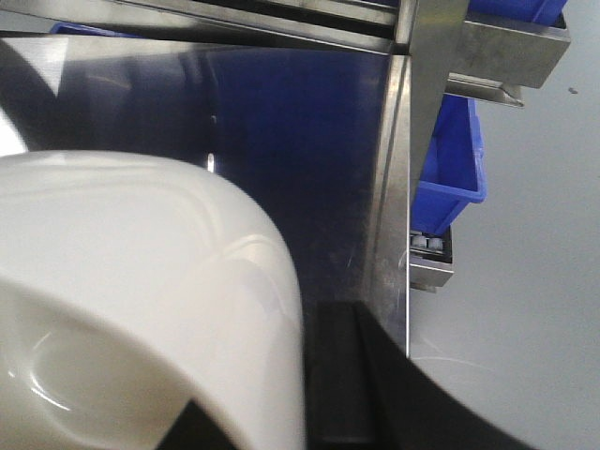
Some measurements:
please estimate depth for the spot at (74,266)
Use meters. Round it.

approximately 0.08 meters

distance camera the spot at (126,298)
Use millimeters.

approximately 73 millimeters

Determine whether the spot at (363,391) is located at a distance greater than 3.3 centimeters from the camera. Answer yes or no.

yes

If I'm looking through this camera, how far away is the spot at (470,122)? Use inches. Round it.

approximately 45 inches

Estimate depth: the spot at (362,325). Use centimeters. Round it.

approximately 10 centimeters

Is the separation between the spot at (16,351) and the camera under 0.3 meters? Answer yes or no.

yes

